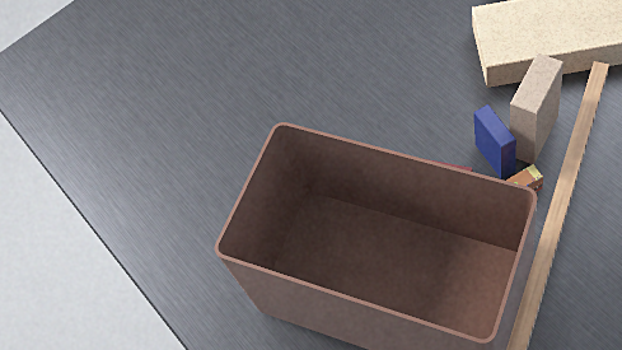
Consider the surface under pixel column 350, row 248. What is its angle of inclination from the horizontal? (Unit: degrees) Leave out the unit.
0
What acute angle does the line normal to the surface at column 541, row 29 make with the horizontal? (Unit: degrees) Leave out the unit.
90
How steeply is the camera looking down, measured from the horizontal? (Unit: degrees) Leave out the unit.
60
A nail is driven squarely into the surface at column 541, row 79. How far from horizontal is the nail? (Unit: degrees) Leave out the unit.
90
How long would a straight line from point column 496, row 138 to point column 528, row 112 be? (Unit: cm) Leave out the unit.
3.6
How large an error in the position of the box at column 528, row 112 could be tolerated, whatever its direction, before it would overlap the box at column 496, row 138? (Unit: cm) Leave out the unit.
0.4
